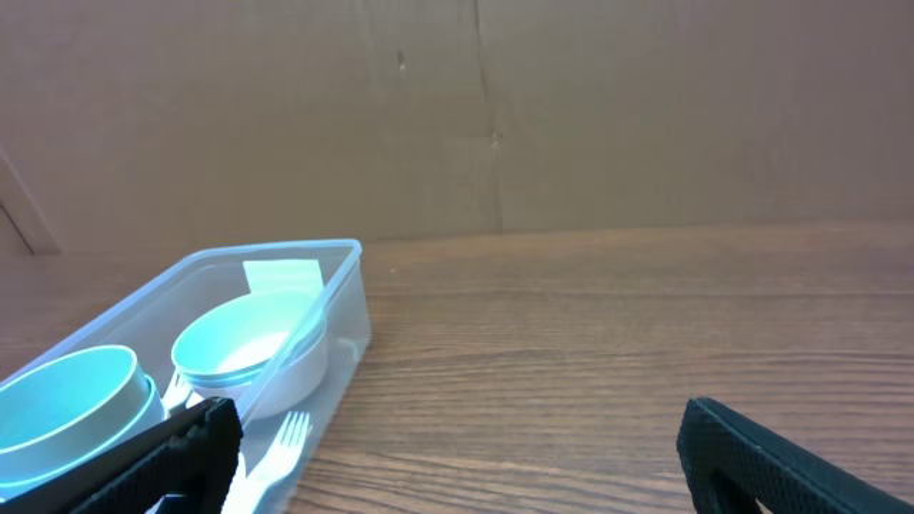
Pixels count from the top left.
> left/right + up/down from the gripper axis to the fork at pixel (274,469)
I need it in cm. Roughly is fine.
12 centimeters to the left, 19 centimeters down
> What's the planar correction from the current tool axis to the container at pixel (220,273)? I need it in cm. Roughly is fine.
23 centimeters to the left, 14 centimeters down
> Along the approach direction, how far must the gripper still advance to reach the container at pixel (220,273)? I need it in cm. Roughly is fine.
34 centimeters
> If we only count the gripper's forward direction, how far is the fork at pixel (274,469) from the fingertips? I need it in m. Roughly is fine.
0.15 meters
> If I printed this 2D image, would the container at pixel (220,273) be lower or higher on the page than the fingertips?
higher
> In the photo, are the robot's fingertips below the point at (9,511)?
no
